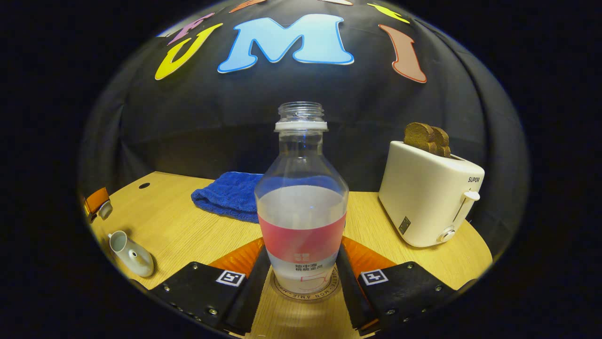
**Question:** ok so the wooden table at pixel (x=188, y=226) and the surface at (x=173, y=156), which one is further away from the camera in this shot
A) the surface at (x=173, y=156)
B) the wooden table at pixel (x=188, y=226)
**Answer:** A) the surface at (x=173, y=156)

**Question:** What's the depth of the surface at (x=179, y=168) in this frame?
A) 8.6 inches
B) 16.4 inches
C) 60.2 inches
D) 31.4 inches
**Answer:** B) 16.4 inches

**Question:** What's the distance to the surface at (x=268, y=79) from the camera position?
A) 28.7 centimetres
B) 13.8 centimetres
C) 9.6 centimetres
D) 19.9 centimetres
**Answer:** A) 28.7 centimetres

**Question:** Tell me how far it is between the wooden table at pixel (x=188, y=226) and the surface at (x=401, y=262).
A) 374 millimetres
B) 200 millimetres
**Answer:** A) 374 millimetres

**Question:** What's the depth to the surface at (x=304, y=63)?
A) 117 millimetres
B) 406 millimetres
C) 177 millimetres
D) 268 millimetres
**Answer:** D) 268 millimetres

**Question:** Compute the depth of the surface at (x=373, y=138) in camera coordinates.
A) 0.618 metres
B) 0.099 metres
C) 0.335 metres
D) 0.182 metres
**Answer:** C) 0.335 metres

